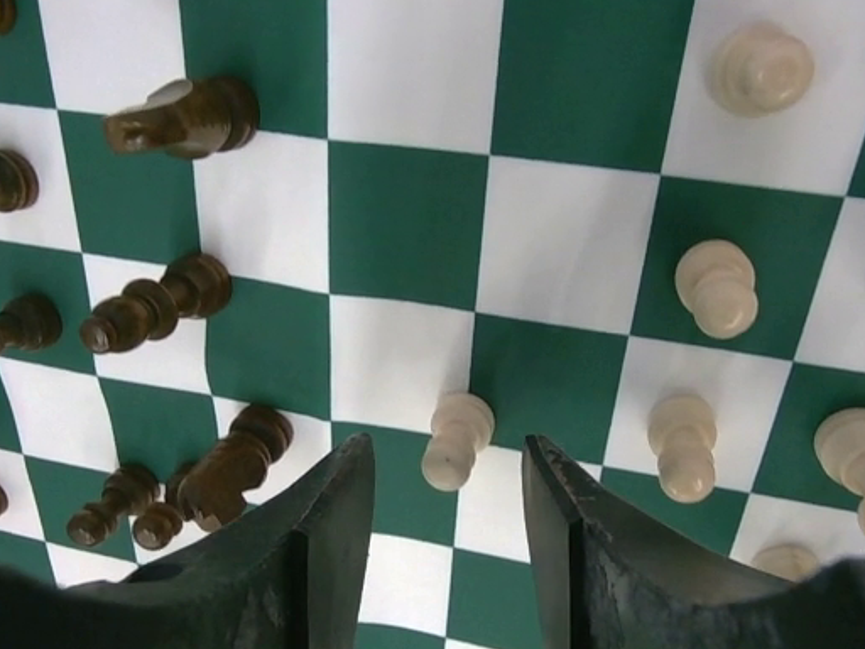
Which horizontal direction in the frame leads the dark pawn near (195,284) to the green-and-white checked board near (468,198)?
A: right
B: left
Answer: A
Moving the gripper 0.02 meters ahead, are its fingertips carried past the dark pawn?
A: No
B: Yes
Answer: A
